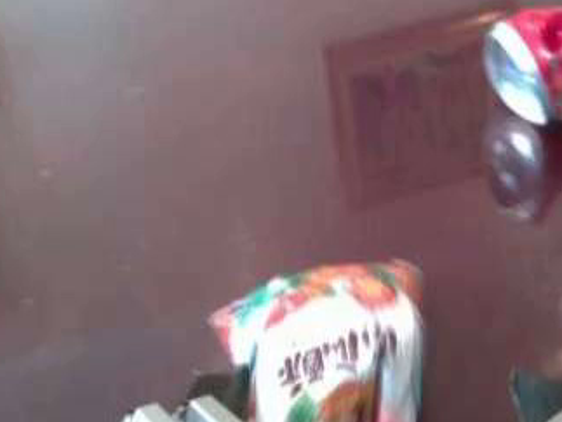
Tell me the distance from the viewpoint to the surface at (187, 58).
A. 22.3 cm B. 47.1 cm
B
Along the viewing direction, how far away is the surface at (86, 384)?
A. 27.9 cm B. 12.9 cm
A
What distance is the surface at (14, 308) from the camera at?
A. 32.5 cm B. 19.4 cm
A
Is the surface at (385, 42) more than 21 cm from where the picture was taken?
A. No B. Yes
B
